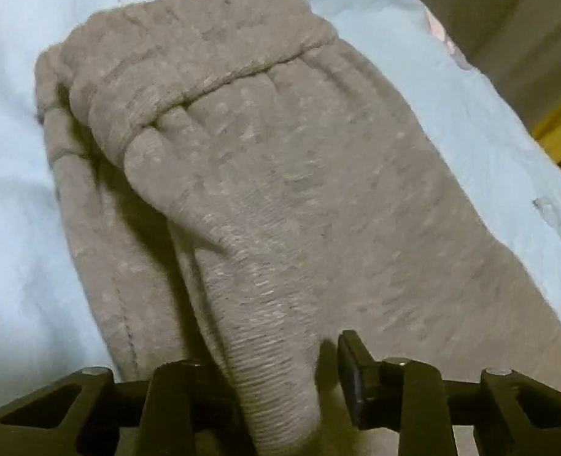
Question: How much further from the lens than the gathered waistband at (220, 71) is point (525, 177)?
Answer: 27.6 centimetres.

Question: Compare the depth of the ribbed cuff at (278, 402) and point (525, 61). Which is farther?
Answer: Point (525, 61).

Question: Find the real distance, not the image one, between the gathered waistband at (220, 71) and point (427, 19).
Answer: 39.5 centimetres.

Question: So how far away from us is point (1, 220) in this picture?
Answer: 14.3 centimetres.

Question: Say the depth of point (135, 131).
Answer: 13.0 centimetres.

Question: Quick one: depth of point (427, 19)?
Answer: 44.8 centimetres.

